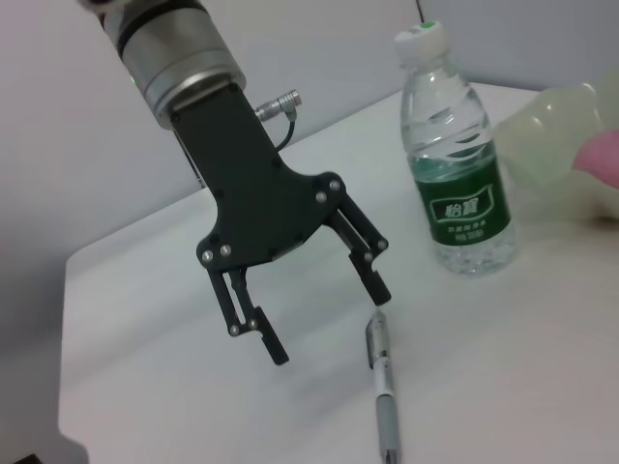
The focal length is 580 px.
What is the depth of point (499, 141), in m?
0.498
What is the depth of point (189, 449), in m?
0.385
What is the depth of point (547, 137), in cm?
52.2
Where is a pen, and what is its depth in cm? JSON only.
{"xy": [377, 337], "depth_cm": 39.8}
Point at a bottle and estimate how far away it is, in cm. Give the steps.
Position in the image: (446, 125)
Edges: (416, 26), (485, 273)
Span in pixels = √((485 − 416)² + (273 − 26)²) = 256 px
Actual span ≈ 18.0 cm
Depth = focal length × actual span / span in pixels = 580 × 18.0 / 256 = 40.8 cm
